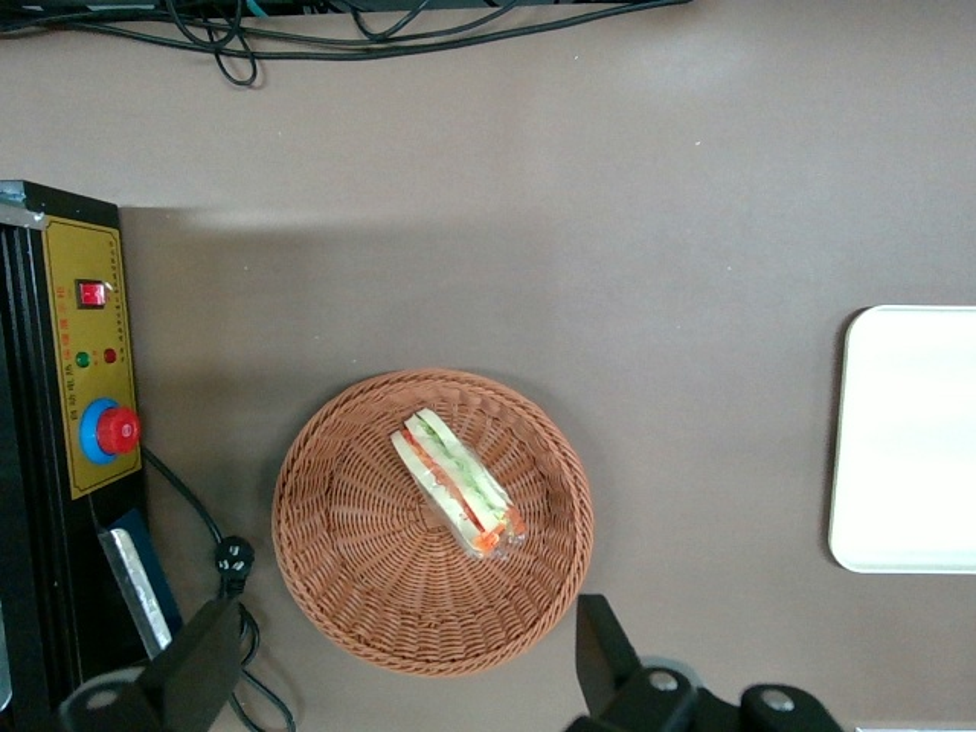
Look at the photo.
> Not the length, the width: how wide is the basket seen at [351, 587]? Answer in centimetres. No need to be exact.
The basket seen at [351, 587]: about 29 cm.
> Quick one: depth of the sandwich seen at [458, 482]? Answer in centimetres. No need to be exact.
49 cm or so.
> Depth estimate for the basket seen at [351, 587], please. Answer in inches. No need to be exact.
It's about 23 in away.
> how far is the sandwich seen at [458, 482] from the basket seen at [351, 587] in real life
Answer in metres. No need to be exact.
Roughly 0.19 m.
